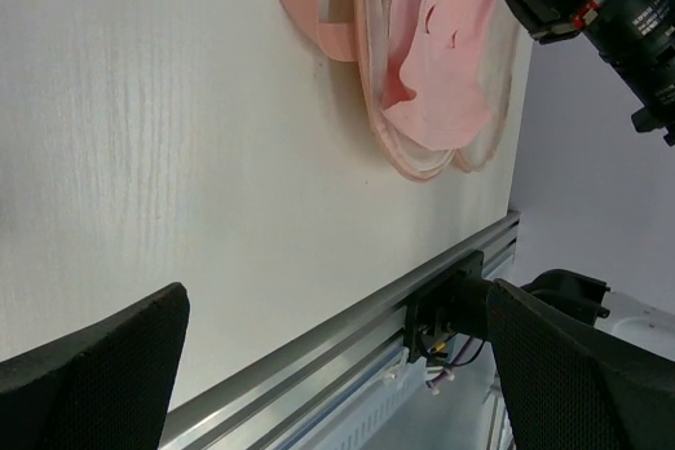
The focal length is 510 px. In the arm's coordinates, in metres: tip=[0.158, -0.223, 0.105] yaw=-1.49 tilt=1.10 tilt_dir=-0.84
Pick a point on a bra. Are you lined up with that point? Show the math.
Bra: at (448, 58)
Going straight down, the gripper lands at: (122, 235)
Gap right in the image ≈ 0.239 m
Gap up in the image ≈ 0.068 m
Image right, in the arm's axes = (cos(yaw), sin(yaw)) = (cos(-1.49), sin(-1.49)) = (0.081, -0.997)
Image up, in the arm's axes = (-sin(yaw), cos(yaw)) = (0.997, 0.081)
Move = gap right * image right + gap up * image up = 0.239 * (0.081, -0.997) + 0.068 * (0.997, 0.081) = (0.087, -0.233) m
Goal = tip + move = (0.158, -0.223) + (0.087, -0.233) = (0.245, -0.456) m
Distance to move = sqrt(0.087^2 + (-0.233)^2) = 0.249 m
Lined up (within 0.02 m)? 0.249 >= 0.02, so no
